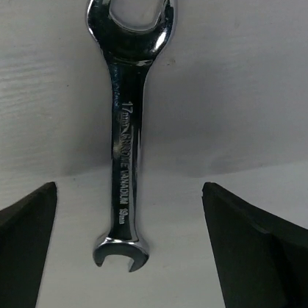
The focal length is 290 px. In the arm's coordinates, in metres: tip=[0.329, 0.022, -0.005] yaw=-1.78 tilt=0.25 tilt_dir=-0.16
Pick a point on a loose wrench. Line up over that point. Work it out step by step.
Loose wrench: at (122, 149)
Spot straight below the gripper: (128, 180)
Error right in the picture ≈ -0.002 m
Error up in the picture ≈ 0.021 m
Picture right, in the arm's axes = (cos(yaw), sin(yaw)) = (cos(-1.78), sin(-1.78)) = (-0.208, -0.978)
Picture up, in the arm's axes = (-sin(yaw), cos(yaw)) = (0.978, -0.208)
Move = error right × picture right + error up × picture up = -0.002 × (-0.208, -0.978) + 0.021 × (0.978, -0.208) = (0.021, -0.002) m
Target = tip + move = (0.329, 0.022) + (0.021, -0.002) = (0.350, 0.020) m
Length of the move = √(0.021² + (-0.002)²) = 0.021 m
Lined up to begin with (within 0.02 m)? 0.021 ≥ 0.02, so no
